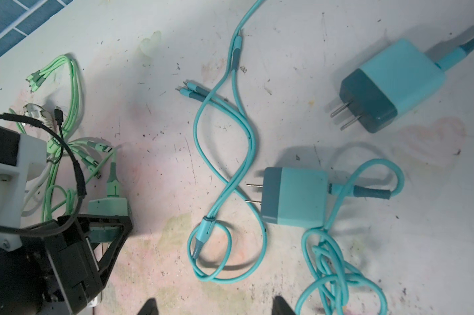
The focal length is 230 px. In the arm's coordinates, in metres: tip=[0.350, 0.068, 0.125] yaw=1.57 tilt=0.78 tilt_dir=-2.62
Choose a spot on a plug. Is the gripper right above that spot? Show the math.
Plug: at (400, 77)
Spot straight below the gripper: (267, 266)
Gap right in the image: about 0.100 m
Gap up in the image: about 0.121 m
Image right, in the arm's axes = (cos(yaw), sin(yaw)) = (cos(1.57), sin(1.57)) = (0.001, 1.000)
Image up, in the arm's axes = (-sin(yaw), cos(yaw)) = (-1.000, 0.001)
Move = gap right * image right + gap up * image up = 0.100 * (0.001, 1.000) + 0.121 * (-1.000, 0.001) = (-0.121, 0.100) m
Goal = tip + move = (0.350, 0.068) + (-0.121, 0.100) = (0.229, 0.168) m
Length of the move = sqrt((-0.121)^2 + 0.100^2) = 0.157 m
Lined up (within 0.02 m)? 0.157 >= 0.02, so no
